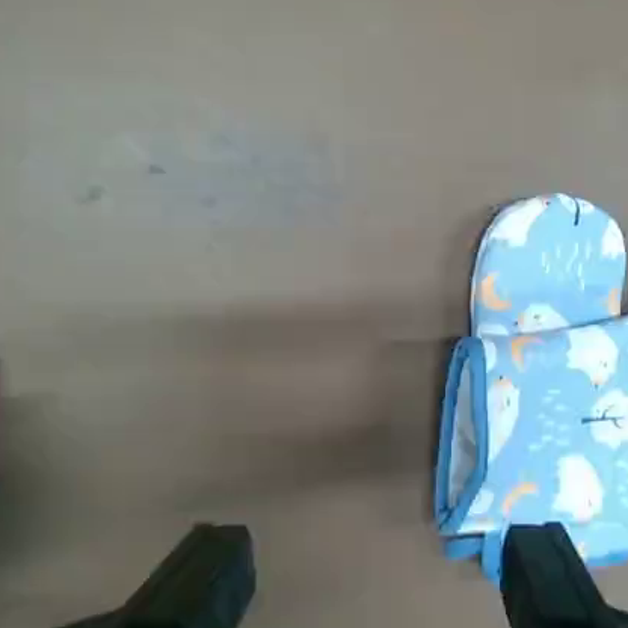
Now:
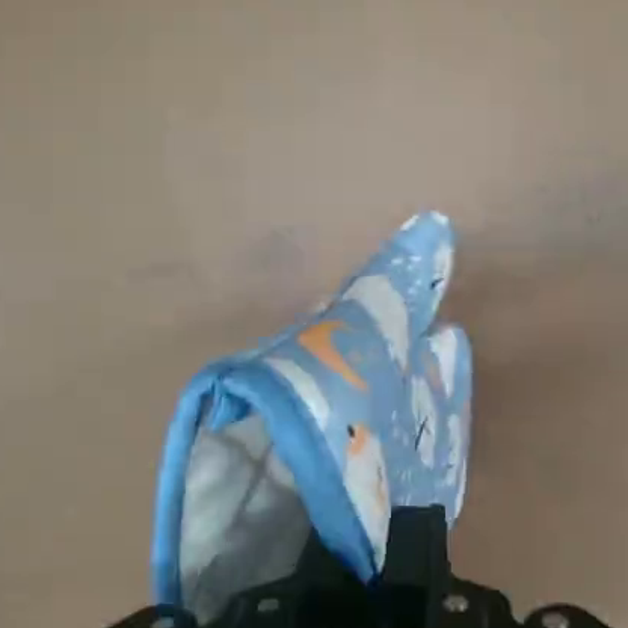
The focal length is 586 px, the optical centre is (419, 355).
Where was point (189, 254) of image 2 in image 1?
out of view
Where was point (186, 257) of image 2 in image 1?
out of view
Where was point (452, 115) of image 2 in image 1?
[110, 6]
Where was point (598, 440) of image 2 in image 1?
[267, 465]
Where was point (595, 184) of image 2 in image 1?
[295, 148]
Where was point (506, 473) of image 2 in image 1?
[138, 497]
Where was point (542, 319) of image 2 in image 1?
[208, 302]
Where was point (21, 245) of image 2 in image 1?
out of view
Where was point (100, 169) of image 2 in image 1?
out of view
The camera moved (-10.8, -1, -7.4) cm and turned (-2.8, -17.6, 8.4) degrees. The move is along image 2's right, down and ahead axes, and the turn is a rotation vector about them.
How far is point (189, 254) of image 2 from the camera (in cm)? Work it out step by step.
Same point in image 1: out of view, so can't triangulate
Estimated depth: about 40.6 cm
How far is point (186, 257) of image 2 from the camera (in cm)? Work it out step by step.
Same point in image 1: out of view, so can't triangulate
Estimated depth: about 40.7 cm
